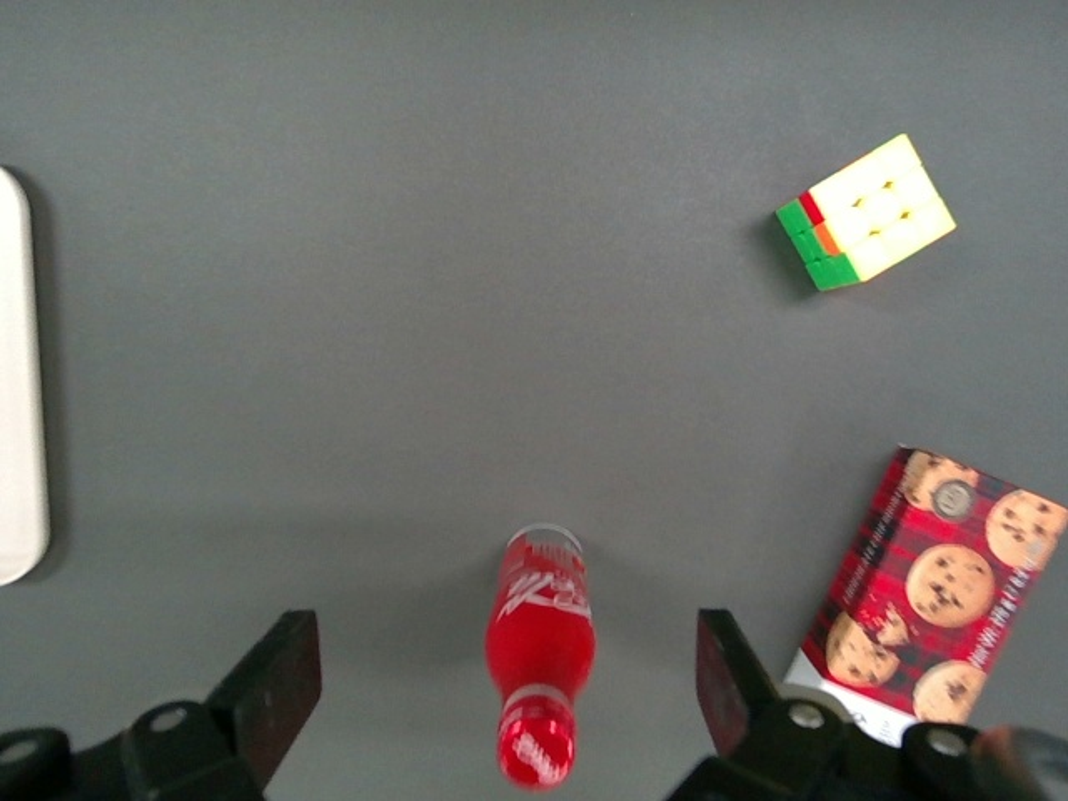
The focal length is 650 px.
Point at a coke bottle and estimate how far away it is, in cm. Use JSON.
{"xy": [541, 671], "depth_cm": 26.2}
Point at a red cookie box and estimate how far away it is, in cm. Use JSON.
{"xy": [935, 593], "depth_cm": 36.5}
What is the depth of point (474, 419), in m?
0.400
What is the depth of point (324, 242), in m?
0.391
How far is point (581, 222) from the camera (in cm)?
38.7
